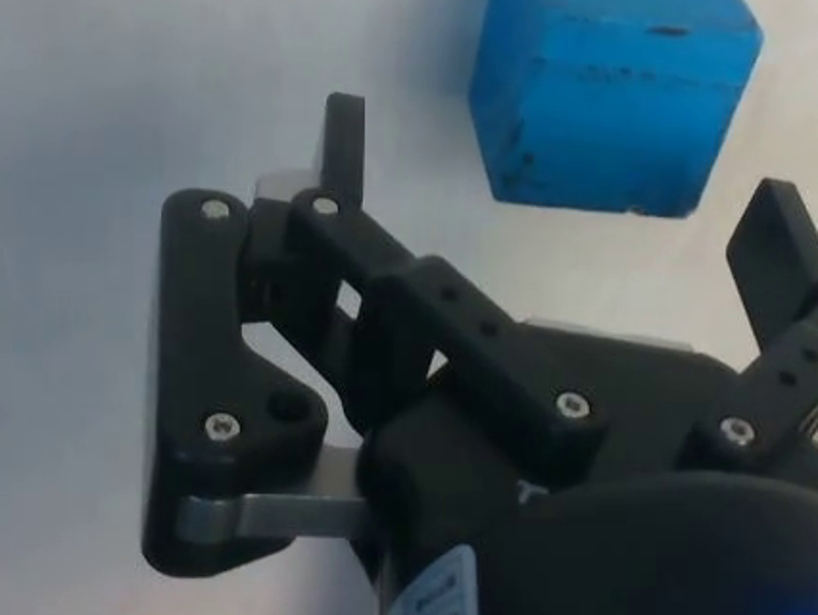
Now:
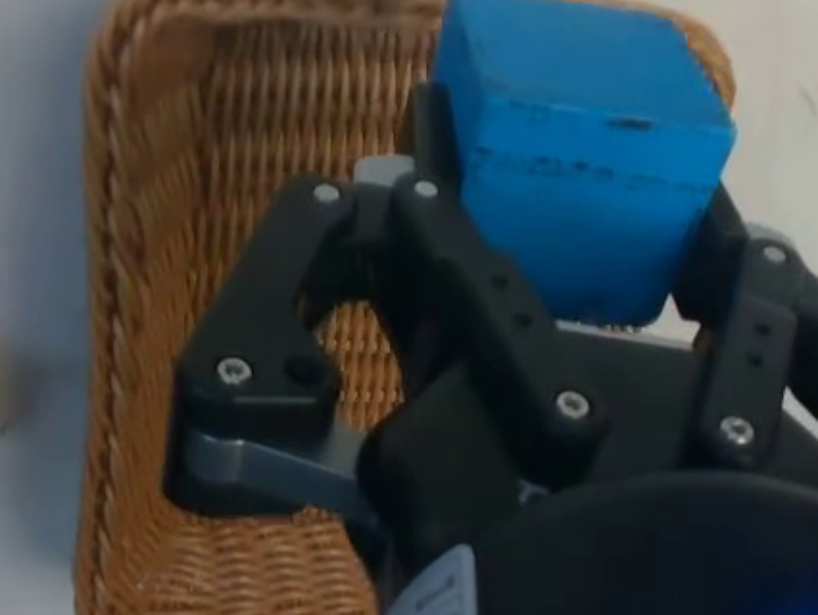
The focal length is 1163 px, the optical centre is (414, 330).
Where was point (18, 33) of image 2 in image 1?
hidden
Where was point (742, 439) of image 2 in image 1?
moved
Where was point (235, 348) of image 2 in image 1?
moved
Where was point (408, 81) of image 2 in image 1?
hidden
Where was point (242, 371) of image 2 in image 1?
moved
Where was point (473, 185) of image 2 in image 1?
moved
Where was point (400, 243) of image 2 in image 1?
moved
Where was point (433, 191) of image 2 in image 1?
moved
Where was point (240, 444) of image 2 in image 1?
moved
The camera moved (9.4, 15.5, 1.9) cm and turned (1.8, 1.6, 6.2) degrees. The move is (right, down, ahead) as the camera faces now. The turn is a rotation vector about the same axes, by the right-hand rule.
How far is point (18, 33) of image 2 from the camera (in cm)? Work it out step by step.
Match in image 1: hidden, so can't triangulate
Depth ≈ 37.6 cm
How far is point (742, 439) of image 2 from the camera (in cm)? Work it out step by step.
Match in image 1: it moved, so can't triangulate
Depth ≈ 13.7 cm
